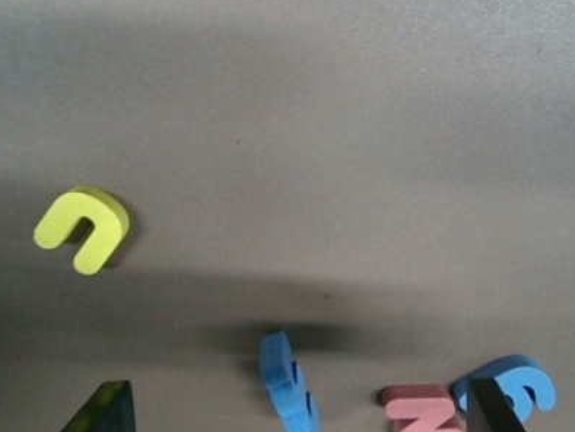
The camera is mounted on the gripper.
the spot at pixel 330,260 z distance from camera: 19 cm
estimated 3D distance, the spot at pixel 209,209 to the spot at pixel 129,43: 6 cm
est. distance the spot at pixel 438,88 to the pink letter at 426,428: 12 cm
